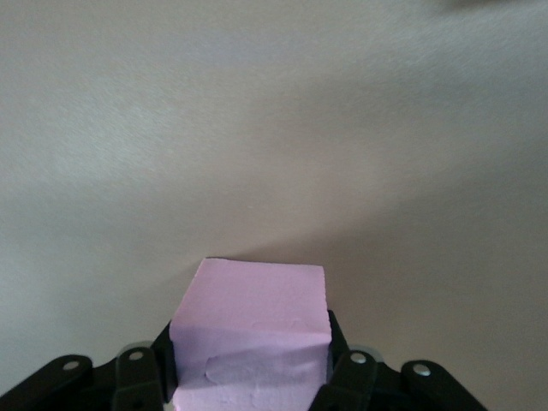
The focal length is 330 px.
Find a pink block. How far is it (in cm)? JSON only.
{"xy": [250, 330], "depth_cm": 12.1}
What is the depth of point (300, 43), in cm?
14.6
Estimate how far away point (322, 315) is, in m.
0.132
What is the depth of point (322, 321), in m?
0.129
